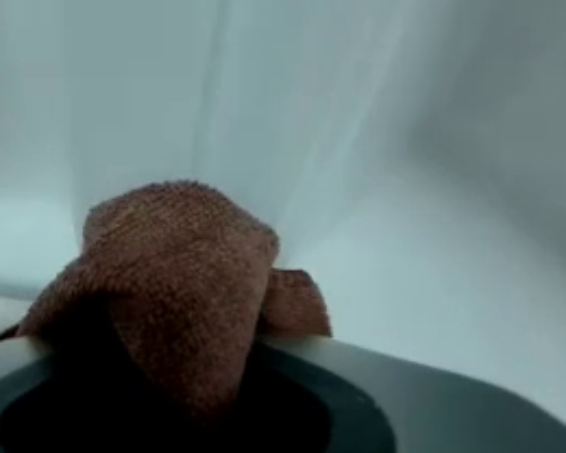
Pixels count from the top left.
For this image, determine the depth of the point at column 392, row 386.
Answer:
Approx. 76 mm
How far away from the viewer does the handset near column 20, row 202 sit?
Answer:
No handset in view, so I can't say.
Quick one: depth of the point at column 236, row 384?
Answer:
Approx. 89 mm
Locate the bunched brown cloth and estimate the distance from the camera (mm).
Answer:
column 175, row 279, 84 mm
